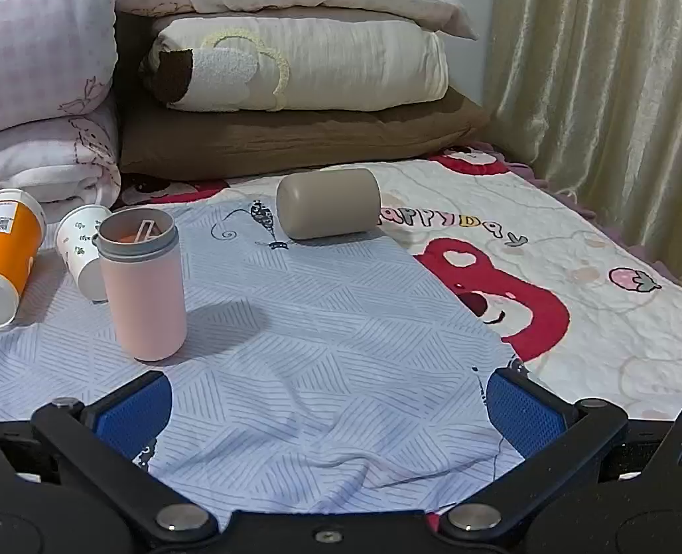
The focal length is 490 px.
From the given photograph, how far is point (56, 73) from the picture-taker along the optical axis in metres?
0.470

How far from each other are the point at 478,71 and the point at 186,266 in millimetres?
1196

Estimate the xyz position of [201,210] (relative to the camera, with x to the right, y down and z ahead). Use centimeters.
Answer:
(-17.6, -8.3, 60.3)

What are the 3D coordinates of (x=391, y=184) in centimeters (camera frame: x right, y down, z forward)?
(8.1, -14.7, 77.4)

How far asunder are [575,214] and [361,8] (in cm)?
49.5

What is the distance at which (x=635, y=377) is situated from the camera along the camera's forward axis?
0.444 metres

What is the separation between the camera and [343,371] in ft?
1.314

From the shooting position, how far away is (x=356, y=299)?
48.7cm

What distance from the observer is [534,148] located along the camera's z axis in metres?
1.305

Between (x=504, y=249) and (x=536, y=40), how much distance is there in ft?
2.762

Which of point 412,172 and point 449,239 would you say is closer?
point 449,239

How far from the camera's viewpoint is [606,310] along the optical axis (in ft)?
1.804

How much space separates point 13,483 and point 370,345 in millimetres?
384

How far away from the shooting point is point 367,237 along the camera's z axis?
593 millimetres

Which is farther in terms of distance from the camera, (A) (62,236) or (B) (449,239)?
(B) (449,239)

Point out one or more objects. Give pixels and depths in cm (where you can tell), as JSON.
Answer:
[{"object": "orange cup", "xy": [0, 257], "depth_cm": 37.6}, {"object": "bedsheet", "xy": [598, 280], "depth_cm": 60.9}, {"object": "white printed paper cup", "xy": [85, 247]}, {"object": "taupe cup", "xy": [329, 204], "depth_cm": 54.4}]

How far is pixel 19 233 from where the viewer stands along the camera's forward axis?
412 millimetres

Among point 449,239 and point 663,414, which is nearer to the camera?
point 663,414
